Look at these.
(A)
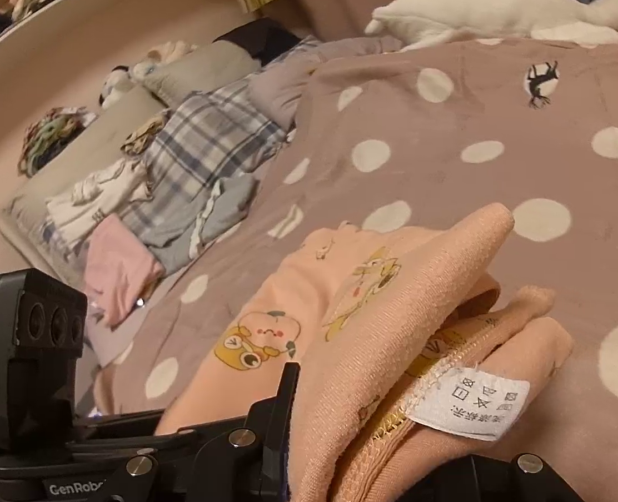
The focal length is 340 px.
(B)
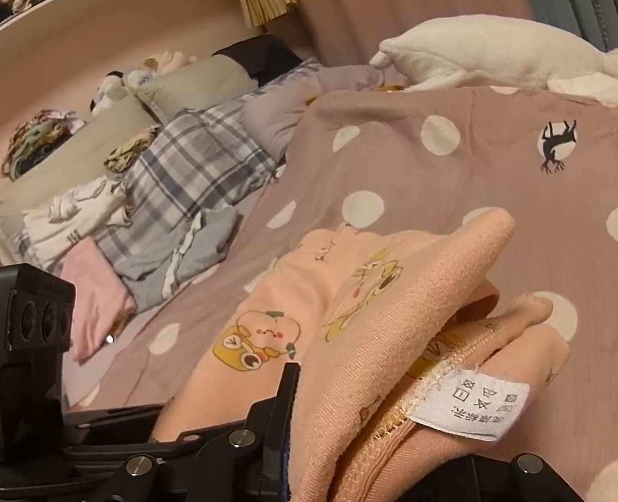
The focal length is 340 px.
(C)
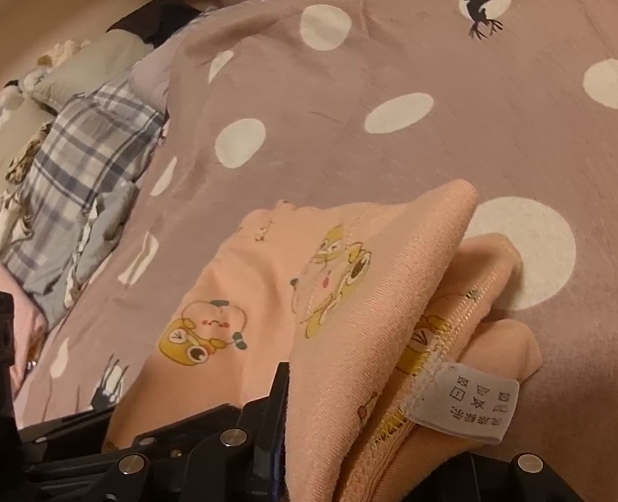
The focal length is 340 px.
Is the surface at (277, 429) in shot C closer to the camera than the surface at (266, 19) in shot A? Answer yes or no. yes
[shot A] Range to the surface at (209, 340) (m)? 0.433 m
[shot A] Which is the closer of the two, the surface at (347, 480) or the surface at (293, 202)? the surface at (347, 480)
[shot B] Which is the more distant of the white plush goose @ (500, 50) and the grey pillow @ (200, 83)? the grey pillow
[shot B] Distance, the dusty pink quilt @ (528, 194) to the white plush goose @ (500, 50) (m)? 0.329 m
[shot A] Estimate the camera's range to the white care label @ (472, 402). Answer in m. 0.064 m
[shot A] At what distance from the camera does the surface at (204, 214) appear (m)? 0.786 m
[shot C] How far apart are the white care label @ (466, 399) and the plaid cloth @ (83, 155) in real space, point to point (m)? 0.864 m
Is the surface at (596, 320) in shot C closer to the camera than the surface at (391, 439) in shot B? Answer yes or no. no
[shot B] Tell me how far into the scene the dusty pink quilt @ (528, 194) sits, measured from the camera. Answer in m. 0.406 m
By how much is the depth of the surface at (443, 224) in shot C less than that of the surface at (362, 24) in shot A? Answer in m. 1.250 m
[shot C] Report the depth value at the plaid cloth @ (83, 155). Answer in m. 0.661 m
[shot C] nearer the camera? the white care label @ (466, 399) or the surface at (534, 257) the white care label @ (466, 399)
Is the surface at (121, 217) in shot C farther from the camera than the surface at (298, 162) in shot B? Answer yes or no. no
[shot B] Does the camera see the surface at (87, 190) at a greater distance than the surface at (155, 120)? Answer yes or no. no
